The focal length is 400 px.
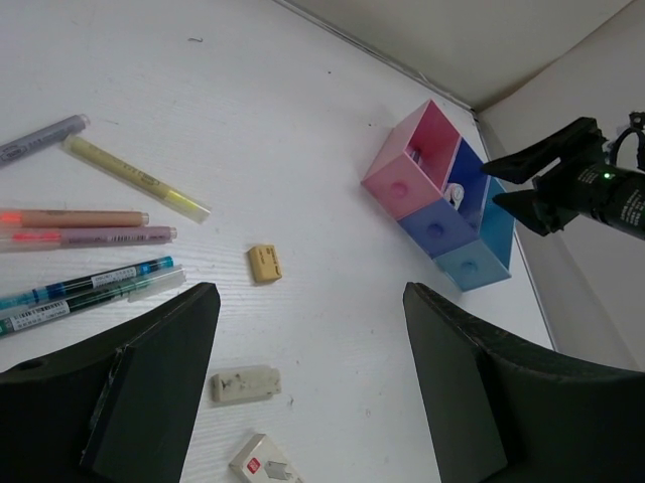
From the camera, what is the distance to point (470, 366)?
0.083m

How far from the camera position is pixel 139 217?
11.93 inches

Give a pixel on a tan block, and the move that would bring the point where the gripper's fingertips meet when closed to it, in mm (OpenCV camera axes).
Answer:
(264,262), offset (-49, -3, 207)

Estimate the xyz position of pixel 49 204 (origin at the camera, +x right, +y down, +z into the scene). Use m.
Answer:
(-0.193, -0.030, 0.274)

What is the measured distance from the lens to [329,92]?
541mm

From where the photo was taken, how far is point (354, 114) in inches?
22.02

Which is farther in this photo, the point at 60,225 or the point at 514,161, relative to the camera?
the point at 514,161

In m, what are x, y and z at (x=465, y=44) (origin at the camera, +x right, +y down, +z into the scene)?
(0.260, -0.376, 0.726)

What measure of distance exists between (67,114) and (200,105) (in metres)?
0.121

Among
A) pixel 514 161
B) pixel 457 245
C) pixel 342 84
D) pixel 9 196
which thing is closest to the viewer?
pixel 9 196

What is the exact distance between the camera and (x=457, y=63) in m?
0.771

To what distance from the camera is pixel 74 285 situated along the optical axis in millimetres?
258

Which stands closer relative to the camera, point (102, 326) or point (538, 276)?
point (102, 326)

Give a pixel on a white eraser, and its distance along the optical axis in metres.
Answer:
[264,468], 0.287 metres

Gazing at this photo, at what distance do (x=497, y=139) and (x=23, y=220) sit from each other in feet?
2.928

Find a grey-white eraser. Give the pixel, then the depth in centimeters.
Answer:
[244,382], 30.5 centimeters

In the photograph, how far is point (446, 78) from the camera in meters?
0.807

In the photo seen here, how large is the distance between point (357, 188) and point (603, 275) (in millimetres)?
529

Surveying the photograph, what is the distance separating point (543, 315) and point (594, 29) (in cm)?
55.2

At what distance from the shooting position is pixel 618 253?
70.0 cm
